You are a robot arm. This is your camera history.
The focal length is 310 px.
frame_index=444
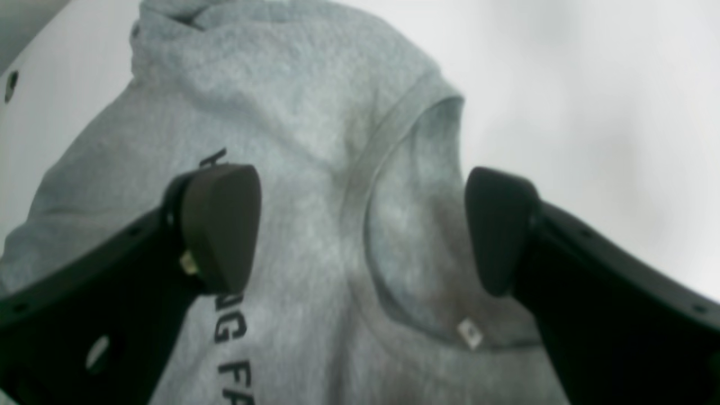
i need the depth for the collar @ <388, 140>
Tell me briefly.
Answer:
Close to 0.208 metres.
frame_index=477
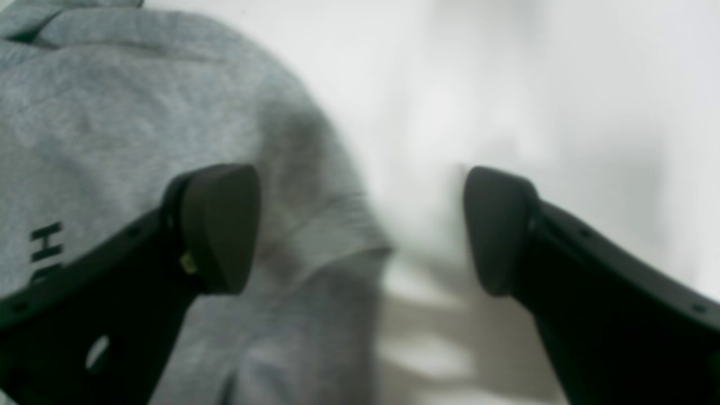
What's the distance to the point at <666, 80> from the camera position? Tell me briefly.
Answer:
Close to 0.102 metres.
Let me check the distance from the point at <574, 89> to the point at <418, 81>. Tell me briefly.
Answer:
Close to 0.056 metres.
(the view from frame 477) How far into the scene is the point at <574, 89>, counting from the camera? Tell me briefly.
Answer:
Looks like 0.110 metres.
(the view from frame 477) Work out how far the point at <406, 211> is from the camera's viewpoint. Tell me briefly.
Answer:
About 0.122 metres.
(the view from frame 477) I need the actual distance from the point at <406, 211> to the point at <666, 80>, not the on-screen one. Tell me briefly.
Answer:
~0.098 metres
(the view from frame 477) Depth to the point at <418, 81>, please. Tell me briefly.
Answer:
The depth is 0.127 metres.
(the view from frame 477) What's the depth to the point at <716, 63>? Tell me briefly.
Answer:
That's 0.099 metres.
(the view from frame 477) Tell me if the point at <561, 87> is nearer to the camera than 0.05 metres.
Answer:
no
